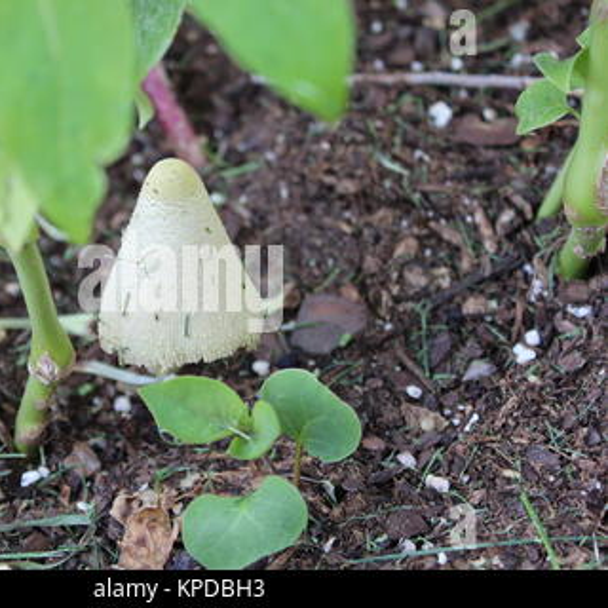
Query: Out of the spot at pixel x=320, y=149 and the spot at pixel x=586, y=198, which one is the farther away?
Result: spot at pixel x=320, y=149
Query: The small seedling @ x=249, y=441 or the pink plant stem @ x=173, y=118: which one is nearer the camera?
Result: small seedling
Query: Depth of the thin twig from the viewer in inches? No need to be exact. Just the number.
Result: 16
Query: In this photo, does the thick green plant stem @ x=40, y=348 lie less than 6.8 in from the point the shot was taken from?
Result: no
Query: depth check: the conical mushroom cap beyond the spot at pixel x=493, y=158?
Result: no
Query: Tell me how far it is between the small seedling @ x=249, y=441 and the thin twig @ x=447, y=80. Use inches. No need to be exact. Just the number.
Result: 6
